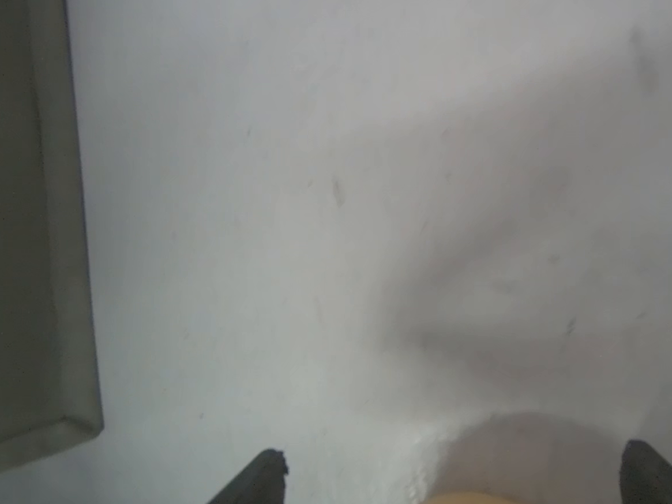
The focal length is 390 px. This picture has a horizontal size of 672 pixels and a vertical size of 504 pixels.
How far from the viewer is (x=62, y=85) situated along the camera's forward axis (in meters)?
0.219

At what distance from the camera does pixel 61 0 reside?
22.7cm

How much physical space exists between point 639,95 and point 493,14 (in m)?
0.049

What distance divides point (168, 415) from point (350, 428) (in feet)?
0.313

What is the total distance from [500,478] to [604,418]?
0.035 metres

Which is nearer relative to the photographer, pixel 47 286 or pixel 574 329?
pixel 574 329

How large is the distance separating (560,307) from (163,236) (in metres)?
0.170

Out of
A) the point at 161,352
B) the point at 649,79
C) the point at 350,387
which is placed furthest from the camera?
the point at 161,352

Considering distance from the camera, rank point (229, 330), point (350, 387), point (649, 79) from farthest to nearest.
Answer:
point (229, 330)
point (350, 387)
point (649, 79)

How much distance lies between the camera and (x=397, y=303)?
0.129 metres

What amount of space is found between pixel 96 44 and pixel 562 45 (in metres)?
0.227

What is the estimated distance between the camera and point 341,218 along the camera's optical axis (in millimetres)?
142

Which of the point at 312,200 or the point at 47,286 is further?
the point at 47,286

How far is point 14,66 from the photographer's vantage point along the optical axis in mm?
208

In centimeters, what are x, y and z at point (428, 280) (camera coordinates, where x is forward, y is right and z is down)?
(12.3, 3.1, 0.9)

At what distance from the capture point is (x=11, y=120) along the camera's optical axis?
0.205 m

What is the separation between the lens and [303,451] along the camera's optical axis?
15.1cm

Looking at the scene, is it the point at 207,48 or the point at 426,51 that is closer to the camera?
the point at 426,51

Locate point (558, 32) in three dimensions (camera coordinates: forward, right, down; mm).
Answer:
(101, 65, -60)

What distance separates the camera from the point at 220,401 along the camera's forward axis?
0.175m

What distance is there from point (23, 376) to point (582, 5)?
0.836 feet

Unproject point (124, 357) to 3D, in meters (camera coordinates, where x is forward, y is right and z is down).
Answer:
(0.210, -0.097, 0.046)

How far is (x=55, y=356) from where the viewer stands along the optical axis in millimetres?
209
